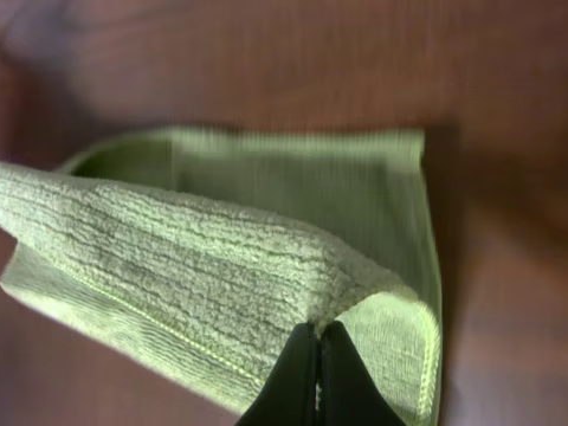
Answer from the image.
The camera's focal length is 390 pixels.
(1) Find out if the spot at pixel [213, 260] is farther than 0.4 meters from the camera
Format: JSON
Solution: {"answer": false}
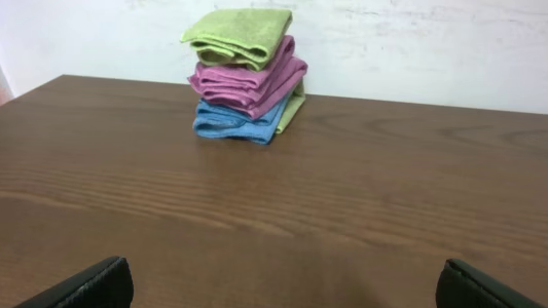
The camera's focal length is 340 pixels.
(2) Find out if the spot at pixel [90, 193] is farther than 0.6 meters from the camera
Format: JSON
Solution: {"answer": false}
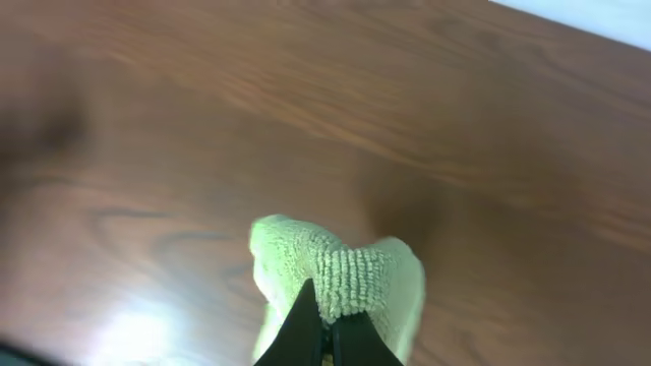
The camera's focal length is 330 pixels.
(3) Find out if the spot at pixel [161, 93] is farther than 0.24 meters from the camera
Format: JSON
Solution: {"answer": true}
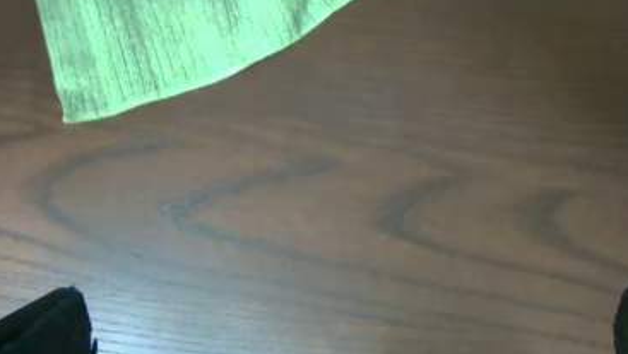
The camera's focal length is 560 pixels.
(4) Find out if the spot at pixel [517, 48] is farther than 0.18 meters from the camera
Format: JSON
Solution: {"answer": true}
